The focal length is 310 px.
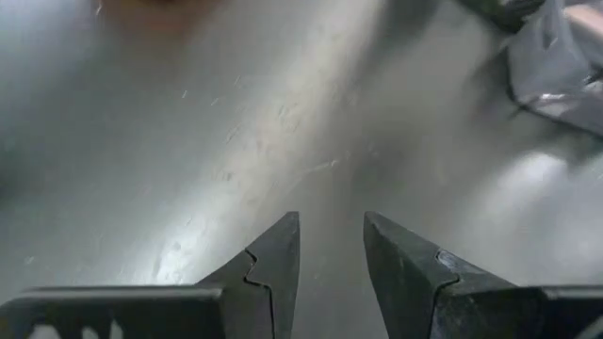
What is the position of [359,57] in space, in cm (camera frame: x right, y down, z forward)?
(6.4, -13.3, 35.3)

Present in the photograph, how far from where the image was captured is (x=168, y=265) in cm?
22.1

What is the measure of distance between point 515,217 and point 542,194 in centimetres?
5.4

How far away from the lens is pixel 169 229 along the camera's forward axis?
0.757 feet

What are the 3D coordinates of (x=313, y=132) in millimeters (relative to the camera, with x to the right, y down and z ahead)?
(8, -39, 296)

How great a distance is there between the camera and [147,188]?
239mm

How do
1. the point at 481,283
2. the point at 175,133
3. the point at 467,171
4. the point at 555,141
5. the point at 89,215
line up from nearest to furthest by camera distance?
1. the point at 481,283
2. the point at 89,215
3. the point at 175,133
4. the point at 467,171
5. the point at 555,141

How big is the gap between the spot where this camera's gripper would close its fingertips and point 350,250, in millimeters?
157

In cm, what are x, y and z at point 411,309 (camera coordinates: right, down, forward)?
(2.5, 3.2, 7.0)

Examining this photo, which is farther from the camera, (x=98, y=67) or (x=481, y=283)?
(x=98, y=67)

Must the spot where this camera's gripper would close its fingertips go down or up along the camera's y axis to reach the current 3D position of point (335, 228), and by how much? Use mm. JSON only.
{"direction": "down", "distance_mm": 29}

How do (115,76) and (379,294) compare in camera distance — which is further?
(115,76)

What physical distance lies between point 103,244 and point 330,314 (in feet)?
0.571

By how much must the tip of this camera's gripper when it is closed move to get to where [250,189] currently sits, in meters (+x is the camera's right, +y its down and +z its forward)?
(-0.056, -0.005, 0.148)

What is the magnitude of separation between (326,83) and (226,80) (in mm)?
103

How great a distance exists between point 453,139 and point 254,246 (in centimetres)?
31.9

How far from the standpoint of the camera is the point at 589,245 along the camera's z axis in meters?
0.322

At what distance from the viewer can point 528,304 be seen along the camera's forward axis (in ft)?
0.126

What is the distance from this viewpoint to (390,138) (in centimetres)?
31.5

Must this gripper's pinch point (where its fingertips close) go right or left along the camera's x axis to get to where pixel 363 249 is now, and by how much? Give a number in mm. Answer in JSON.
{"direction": "right", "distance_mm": 40}

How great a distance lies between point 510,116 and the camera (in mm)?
374

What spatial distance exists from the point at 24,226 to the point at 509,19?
2.009 feet

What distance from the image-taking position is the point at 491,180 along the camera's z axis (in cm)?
32.5

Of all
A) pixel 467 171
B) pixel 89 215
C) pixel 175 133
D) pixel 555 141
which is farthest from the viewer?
pixel 555 141

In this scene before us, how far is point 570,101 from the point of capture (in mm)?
360

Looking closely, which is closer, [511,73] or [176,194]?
[176,194]

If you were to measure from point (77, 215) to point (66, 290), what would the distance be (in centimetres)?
23.1
